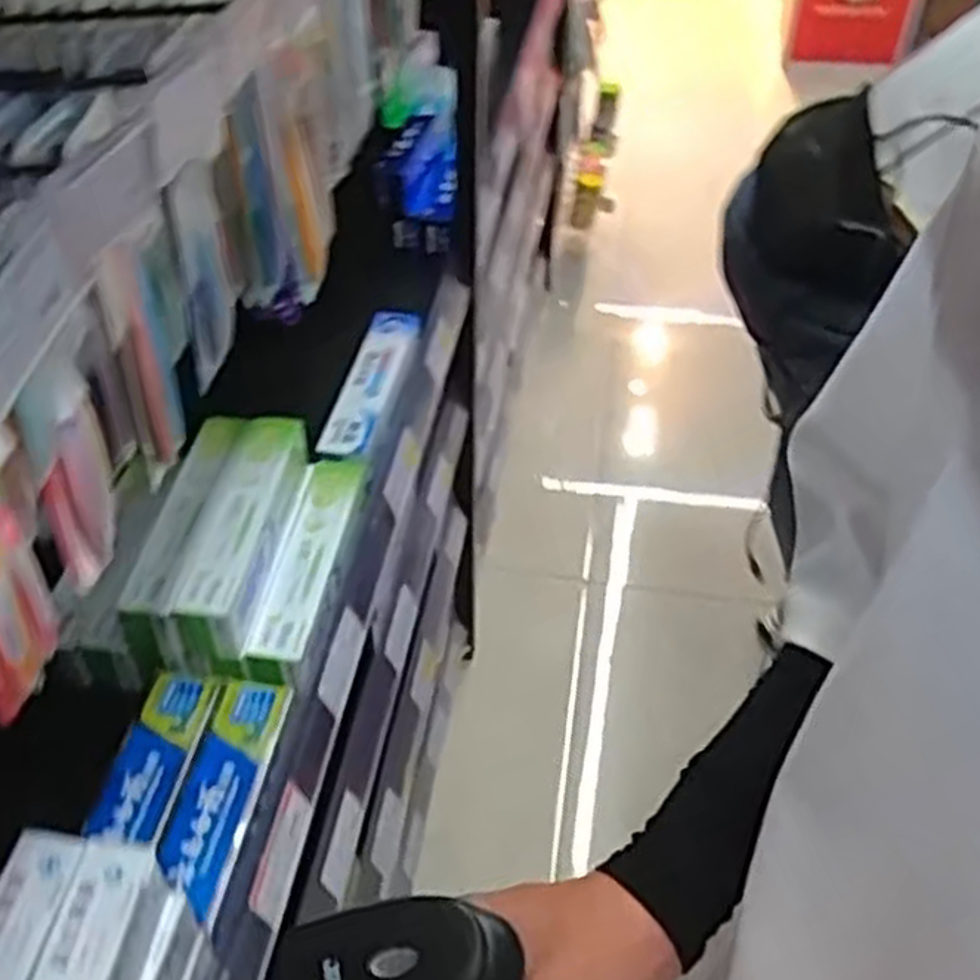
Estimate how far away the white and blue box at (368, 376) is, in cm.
103.3
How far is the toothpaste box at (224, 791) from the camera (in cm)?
73.1
